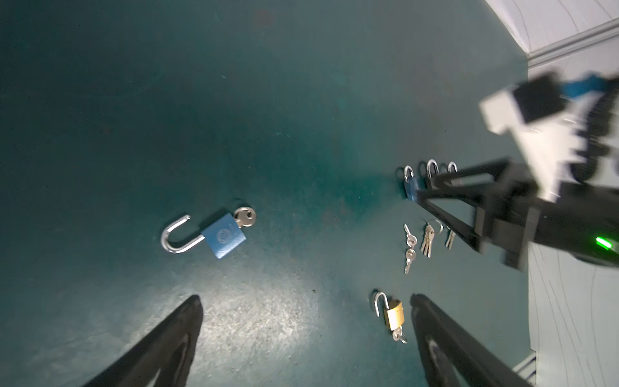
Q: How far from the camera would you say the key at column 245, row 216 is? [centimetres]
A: 17.9 centimetres.
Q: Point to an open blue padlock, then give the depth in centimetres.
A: column 221, row 236, 16.3 centimetres
